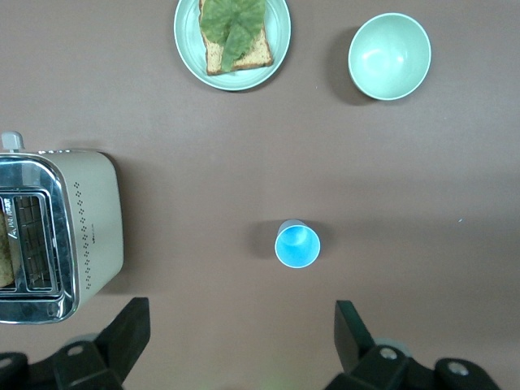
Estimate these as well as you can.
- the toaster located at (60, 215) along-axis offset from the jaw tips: 26.8 cm
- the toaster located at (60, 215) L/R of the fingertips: left
